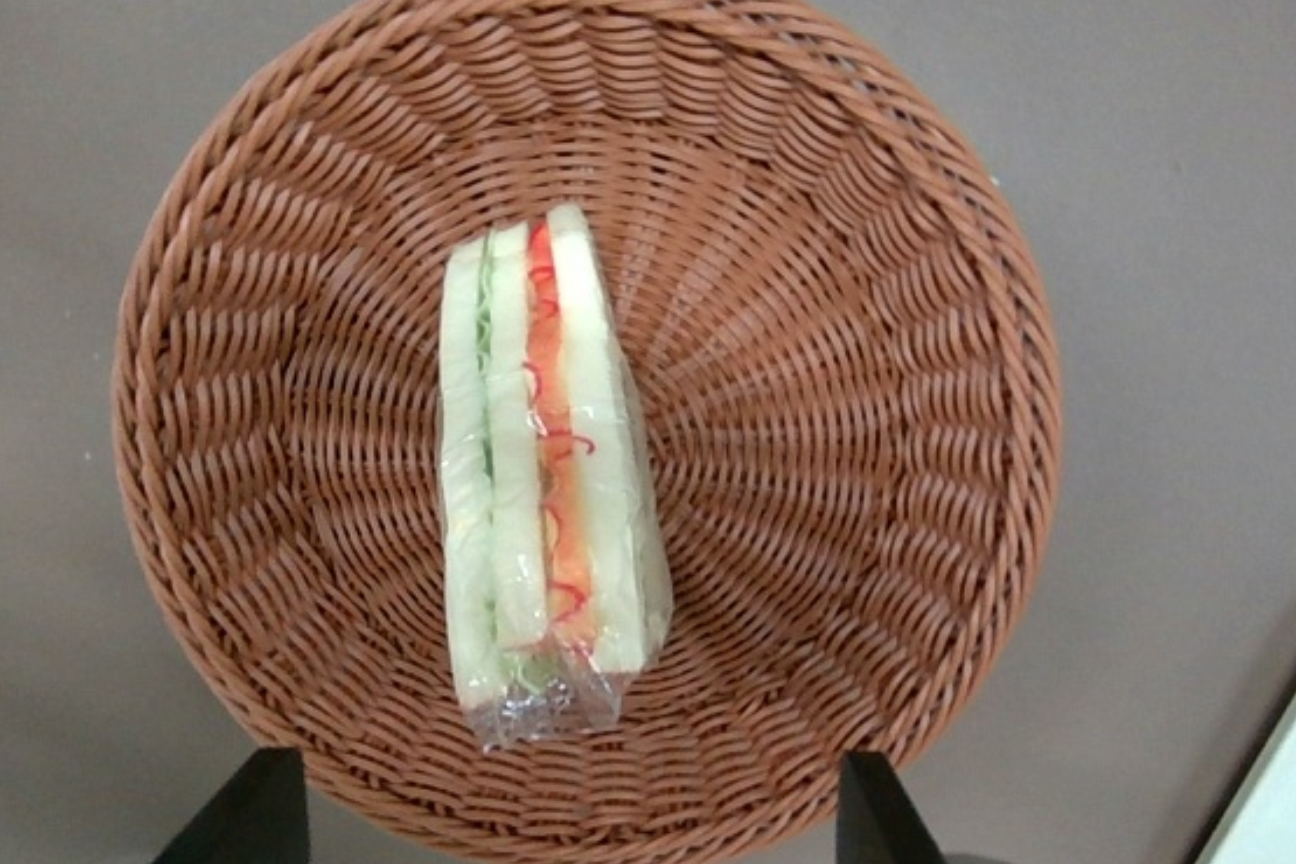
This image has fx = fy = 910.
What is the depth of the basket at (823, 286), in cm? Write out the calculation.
Real size ≈ 28.7 cm
Opposite edges: (115, 413), (1058, 413)
Size in the image = 1058 − 115 = 943 px
Depth = focal length × real size ÷ size in the image = 910 × 28.7 ÷ 943 = 27.7 cm
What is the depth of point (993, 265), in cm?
25.5
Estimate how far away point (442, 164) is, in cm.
29.7
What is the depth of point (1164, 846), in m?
0.37
